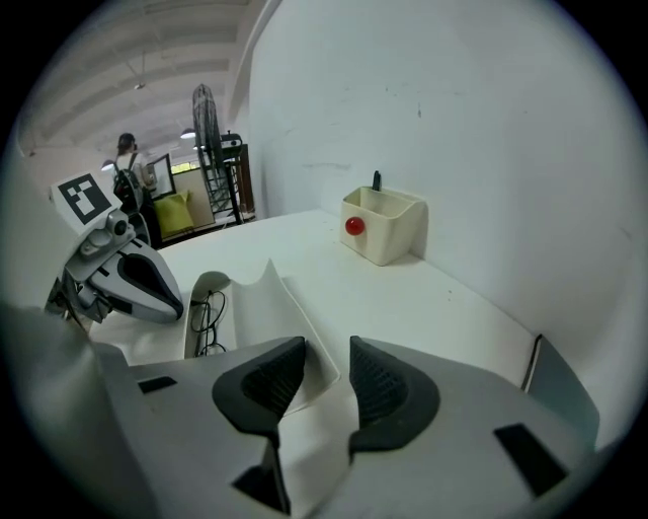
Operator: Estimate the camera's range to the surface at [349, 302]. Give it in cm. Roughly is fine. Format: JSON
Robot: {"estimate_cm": 19}
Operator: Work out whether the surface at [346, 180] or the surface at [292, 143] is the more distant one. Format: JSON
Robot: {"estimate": "surface at [292, 143]"}
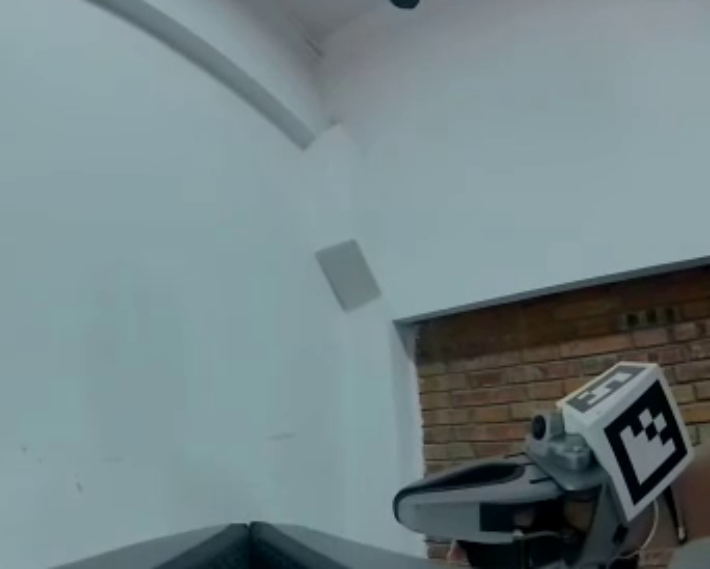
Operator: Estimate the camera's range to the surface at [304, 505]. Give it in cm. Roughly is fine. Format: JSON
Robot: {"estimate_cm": 68}
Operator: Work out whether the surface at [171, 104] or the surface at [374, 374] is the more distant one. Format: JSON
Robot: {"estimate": "surface at [374, 374]"}
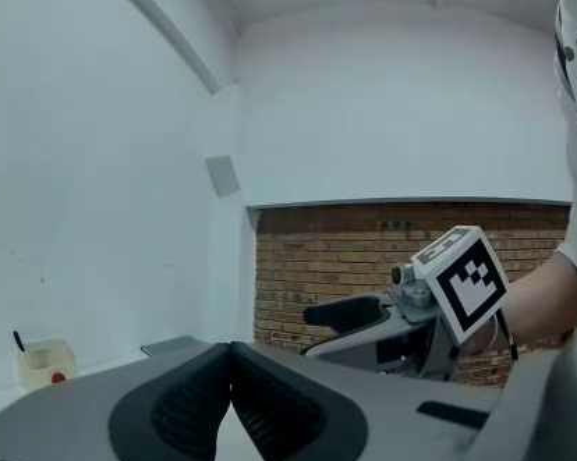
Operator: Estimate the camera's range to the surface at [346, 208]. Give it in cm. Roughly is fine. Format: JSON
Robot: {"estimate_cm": 131}
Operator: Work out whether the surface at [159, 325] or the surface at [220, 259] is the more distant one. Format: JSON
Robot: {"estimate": "surface at [220, 259]"}
